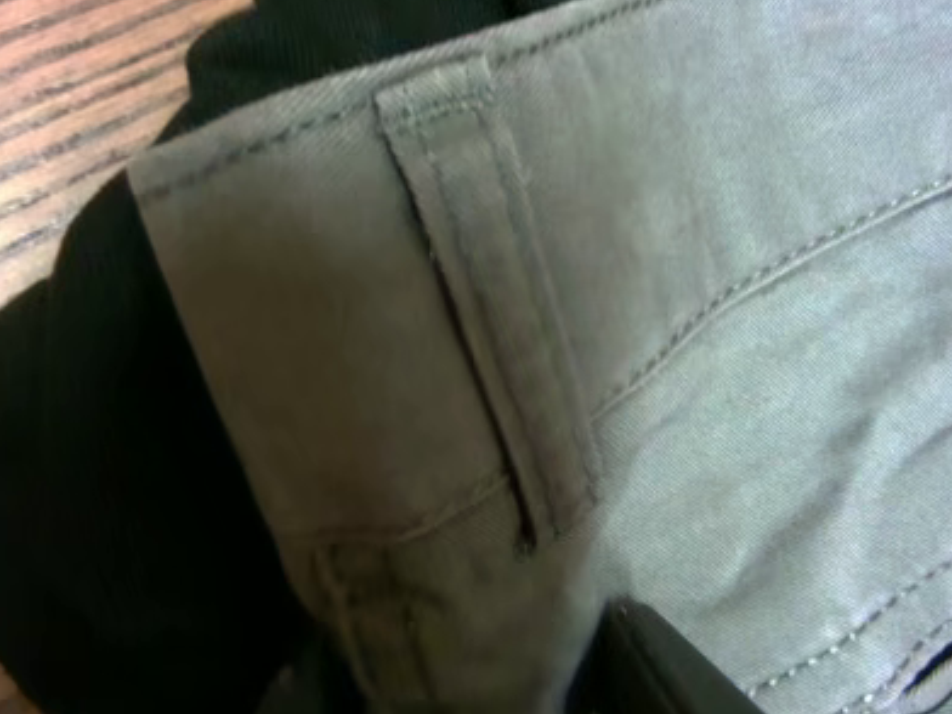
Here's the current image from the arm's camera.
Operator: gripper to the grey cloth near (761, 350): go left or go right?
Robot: Right.
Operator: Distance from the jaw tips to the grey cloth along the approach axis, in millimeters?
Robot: 24 mm.
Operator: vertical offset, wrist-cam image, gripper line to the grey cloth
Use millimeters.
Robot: Up: 28 mm.
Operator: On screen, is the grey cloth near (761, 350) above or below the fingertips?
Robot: Above.
